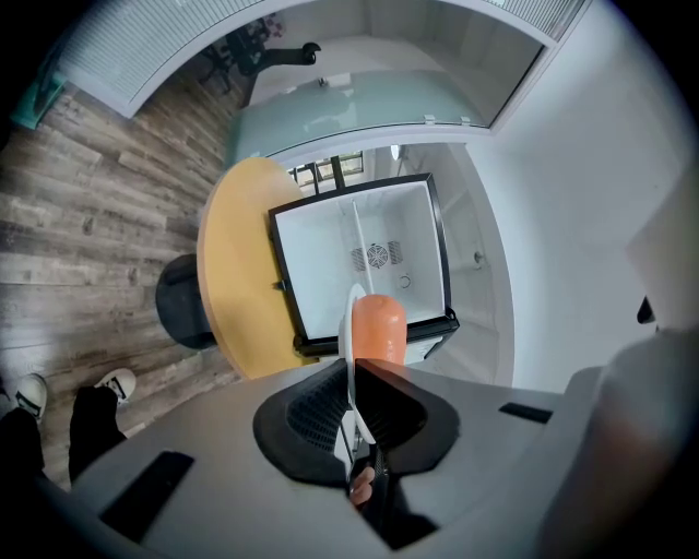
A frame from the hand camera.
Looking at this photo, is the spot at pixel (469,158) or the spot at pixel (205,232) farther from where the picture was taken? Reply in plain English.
Looks like the spot at pixel (469,158).
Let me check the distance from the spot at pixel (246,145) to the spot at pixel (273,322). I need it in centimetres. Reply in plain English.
My estimate is 162.9 cm.
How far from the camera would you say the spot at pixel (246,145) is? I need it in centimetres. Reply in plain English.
Somewhere near 107.1 cm.
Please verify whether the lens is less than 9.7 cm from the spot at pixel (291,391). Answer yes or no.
yes
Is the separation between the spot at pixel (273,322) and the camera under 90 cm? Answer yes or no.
yes
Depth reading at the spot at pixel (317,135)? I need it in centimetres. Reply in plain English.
It's 102.4 cm away.
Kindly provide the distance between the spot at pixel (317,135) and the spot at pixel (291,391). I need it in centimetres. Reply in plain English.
My estimate is 152.2 cm.
